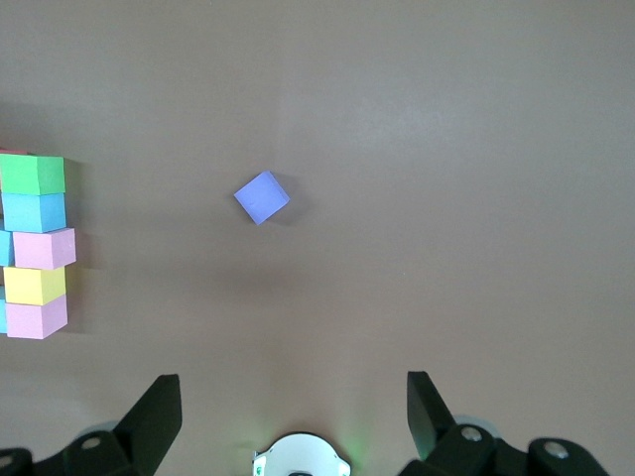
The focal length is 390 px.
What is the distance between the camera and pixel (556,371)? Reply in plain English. The camera sees pixel (556,371) at a depth of 0.706 m.
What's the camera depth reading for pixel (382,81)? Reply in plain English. The camera is separated from pixel (382,81) by 0.608 m.
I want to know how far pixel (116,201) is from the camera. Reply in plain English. The z-distance from the camera to pixel (116,201) is 0.657 m.
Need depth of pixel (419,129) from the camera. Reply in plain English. In camera coordinates, pixel (419,129) has a depth of 0.622 m.
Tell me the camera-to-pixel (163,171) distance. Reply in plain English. In camera coordinates, pixel (163,171) has a depth of 0.645 m.
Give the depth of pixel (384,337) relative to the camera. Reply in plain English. The estimated depth of pixel (384,337) from the camera is 0.700 m.
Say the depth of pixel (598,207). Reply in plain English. Pixel (598,207) is at a depth of 0.641 m.
